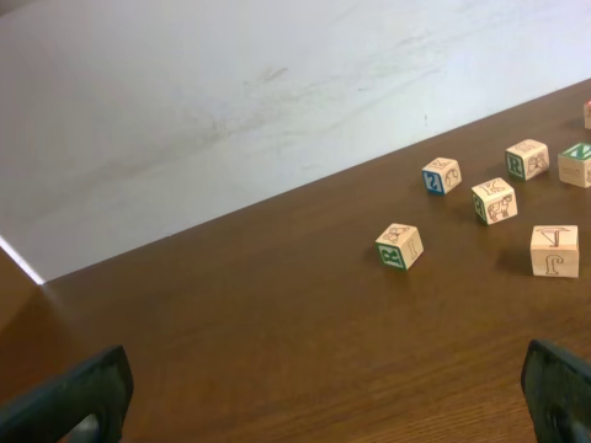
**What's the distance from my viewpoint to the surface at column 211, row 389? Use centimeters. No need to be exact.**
35

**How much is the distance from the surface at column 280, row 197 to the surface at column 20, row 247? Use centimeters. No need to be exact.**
45

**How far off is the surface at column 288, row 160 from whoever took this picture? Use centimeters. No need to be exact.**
62

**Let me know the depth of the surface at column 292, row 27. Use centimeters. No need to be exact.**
53

